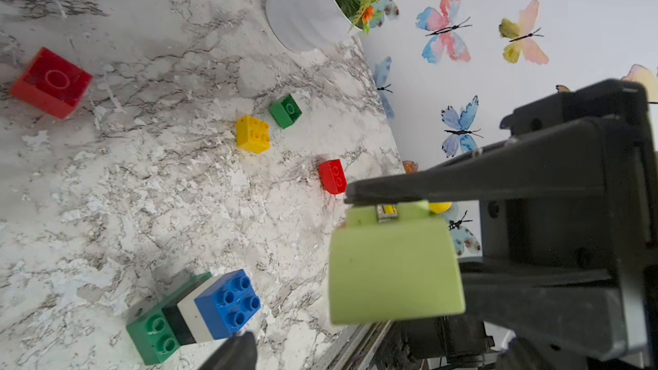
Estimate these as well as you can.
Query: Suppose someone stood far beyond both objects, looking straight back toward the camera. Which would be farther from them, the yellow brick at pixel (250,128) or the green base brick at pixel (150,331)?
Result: the green base brick
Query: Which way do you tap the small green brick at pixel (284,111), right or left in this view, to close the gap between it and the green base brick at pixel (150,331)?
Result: left
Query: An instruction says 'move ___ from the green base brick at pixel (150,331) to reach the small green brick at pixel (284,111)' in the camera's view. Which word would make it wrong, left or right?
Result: left
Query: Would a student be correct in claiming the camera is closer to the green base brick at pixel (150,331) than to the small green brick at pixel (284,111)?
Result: yes
